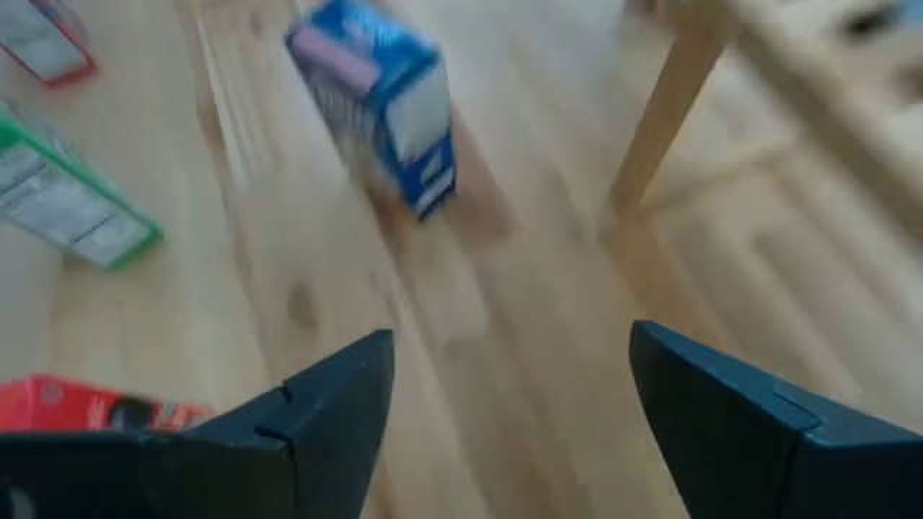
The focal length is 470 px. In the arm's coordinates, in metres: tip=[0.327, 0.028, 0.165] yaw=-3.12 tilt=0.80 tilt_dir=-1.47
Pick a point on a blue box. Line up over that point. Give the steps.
Blue box: pixel (384, 117)
Going straight down, the gripper lands at: (513, 423)
Error right in the image ≈ -0.058 m
Error up in the image ≈ 0.130 m
Image right, in the arm's axes = (cos(yaw), sin(yaw)) = (cos(-3.12), sin(-3.12)) = (-1.000, -0.022)
Image up, in the arm's axes = (-sin(yaw), cos(yaw)) = (0.022, -1.000)
Move = error right × image right + error up × image up = -0.058 × (-1.000, -0.022) + 0.130 × (0.022, -1.000) = (0.061, -0.129) m
Target = tip + move = (0.327, 0.028) + (0.061, -0.129) = (0.388, -0.101) m
Distance to move = √(0.061² + (-0.129)²) = 0.143 m
Lined up already (within 0.02 m)? 0.143 ≥ 0.02, so no
